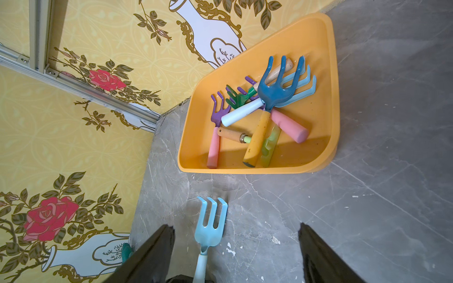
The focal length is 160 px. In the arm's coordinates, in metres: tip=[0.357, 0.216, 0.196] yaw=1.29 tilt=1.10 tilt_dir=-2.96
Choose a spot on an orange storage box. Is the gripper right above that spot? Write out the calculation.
Orange storage box: at (305, 38)
Where the gripper would land: (320, 230)
Offset right in the image ≈ 0.054 m (measured in the arm's xy plane; from this camera angle, the point appears left of the landing spot)
Offset up in the image ≈ 0.308 m
Image right, in the arm's axes = (cos(yaw), sin(yaw)) = (cos(1.29), sin(1.29)) = (0.277, 0.961)
Image up, in the arm's axes = (-sin(yaw), cos(yaw)) = (-0.961, 0.277)
Move = offset right × image right + offset up × image up = 0.054 × (0.277, 0.961) + 0.308 × (-0.961, 0.277) = (-0.281, 0.137) m
Goal = tip + move = (0.357, 0.216) + (-0.281, 0.137) = (0.076, 0.353) m
Distance to move = √((-0.281)² + 0.137²) = 0.313 m
Lined up (within 0.02 m)? 0.313 ≥ 0.02, so no
